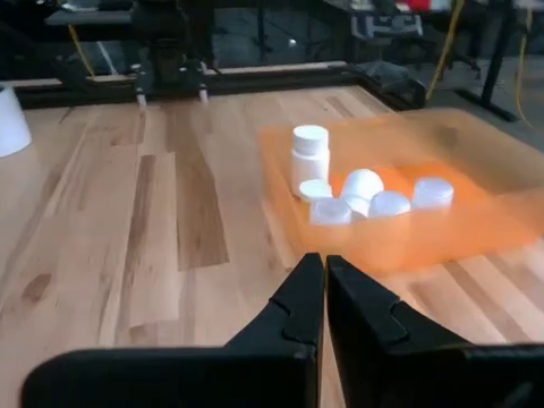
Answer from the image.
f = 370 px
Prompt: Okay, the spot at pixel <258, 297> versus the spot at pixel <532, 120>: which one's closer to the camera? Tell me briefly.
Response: Going with the spot at pixel <258, 297>.

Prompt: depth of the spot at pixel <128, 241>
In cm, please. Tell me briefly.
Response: Close to 35.0 centimetres.

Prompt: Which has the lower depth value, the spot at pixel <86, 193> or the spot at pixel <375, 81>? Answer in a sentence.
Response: It looks like the spot at pixel <86, 193> is nearer.

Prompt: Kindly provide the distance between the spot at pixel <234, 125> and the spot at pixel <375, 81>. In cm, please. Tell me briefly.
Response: Roughly 32.0 centimetres.

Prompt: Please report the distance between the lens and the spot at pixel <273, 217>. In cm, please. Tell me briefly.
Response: 37.7 centimetres from the camera.

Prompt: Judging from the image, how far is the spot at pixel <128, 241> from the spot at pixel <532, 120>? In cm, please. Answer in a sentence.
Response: I'd say 341.1 centimetres.

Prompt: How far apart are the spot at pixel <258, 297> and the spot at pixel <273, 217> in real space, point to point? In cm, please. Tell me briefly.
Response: Roughly 10.6 centimetres.

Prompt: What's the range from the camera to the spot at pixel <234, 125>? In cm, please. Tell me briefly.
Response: Estimated at 57.5 centimetres.

